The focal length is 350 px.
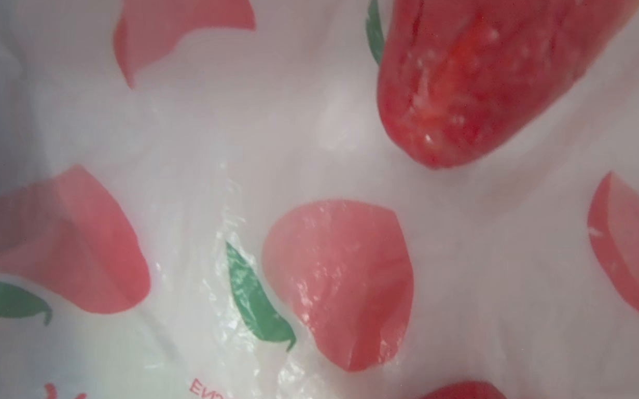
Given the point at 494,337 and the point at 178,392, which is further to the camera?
the point at 178,392

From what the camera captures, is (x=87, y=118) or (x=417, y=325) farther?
(x=87, y=118)

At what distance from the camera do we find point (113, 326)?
0.13 meters

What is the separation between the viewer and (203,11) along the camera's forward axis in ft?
0.39

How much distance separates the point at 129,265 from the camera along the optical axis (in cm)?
12.5

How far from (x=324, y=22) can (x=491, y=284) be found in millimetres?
89

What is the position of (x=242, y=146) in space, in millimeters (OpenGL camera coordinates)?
(-24, 15, -116)

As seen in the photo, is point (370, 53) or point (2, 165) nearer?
point (370, 53)

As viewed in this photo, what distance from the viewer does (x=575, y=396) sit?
94 millimetres

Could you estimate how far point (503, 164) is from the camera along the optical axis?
0.331 feet

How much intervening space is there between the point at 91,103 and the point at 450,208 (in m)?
0.12

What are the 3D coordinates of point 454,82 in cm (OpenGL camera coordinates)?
(3.0, 2.4, -7.7)

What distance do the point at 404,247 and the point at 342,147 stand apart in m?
0.04

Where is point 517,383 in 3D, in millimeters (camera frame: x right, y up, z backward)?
(62, -54, -98)

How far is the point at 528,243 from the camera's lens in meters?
0.10

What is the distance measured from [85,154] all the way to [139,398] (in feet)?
0.26

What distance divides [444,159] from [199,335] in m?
0.10

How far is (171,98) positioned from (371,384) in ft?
0.35

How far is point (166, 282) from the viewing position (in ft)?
0.40

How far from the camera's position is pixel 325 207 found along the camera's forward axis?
11.0 cm

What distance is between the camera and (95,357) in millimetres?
124
